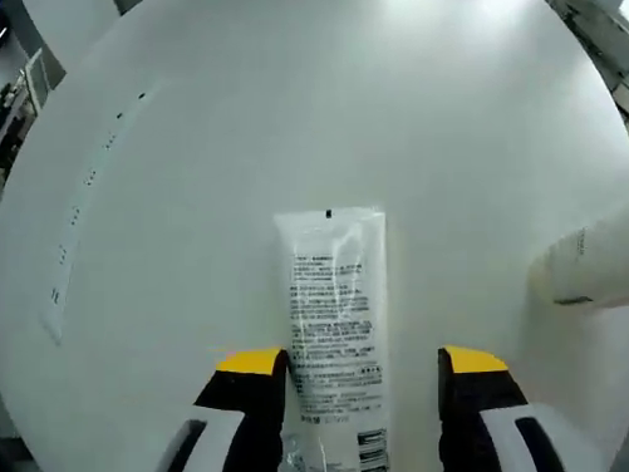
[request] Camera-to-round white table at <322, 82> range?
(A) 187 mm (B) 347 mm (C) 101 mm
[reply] (A) 187 mm
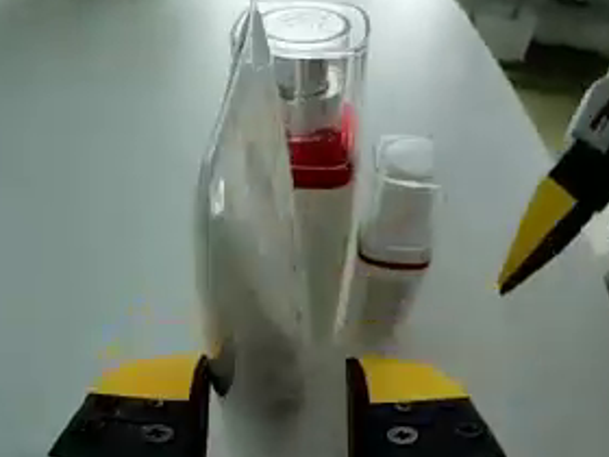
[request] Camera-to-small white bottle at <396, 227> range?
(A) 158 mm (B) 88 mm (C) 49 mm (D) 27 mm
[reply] (A) 158 mm
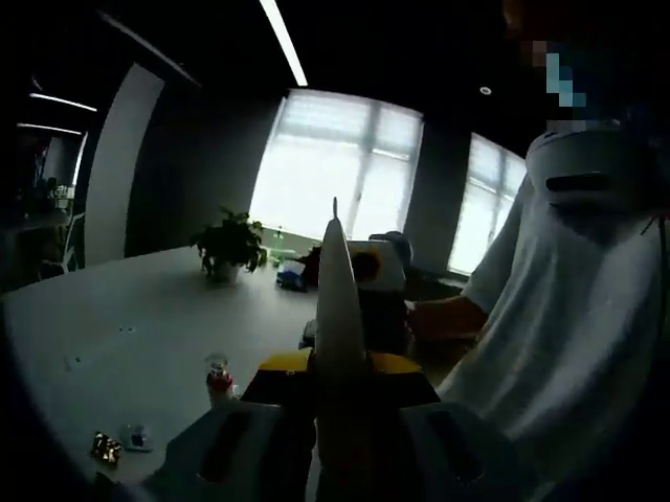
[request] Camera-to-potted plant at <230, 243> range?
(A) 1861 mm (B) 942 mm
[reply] (B) 942 mm
